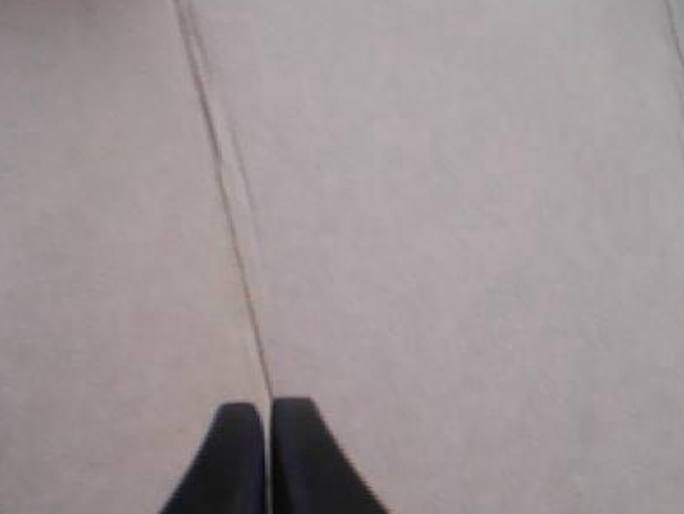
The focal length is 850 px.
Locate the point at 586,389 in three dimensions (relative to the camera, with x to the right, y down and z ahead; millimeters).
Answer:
(86, 47, 314)

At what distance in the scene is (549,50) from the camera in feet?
1.043

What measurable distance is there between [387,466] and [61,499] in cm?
10.8

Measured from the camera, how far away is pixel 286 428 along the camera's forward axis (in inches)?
4.14

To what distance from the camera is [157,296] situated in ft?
0.899

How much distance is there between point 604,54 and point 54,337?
0.220 metres

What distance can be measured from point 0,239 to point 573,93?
207mm

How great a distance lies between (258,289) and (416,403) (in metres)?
0.068

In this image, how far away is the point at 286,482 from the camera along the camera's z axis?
0.093 meters

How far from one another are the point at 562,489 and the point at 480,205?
10.4 centimetres

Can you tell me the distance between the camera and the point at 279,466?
0.319 feet

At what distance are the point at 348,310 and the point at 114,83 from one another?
4.31 inches

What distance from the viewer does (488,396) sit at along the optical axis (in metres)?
0.305

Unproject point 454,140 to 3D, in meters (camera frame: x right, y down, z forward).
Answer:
(0.040, -0.042, 0.307)

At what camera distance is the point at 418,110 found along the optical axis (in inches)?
11.96

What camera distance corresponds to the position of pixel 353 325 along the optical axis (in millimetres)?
293

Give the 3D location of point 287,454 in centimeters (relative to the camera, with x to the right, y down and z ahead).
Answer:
(-0.6, 2.3, 9.8)

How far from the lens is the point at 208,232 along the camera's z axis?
281 mm
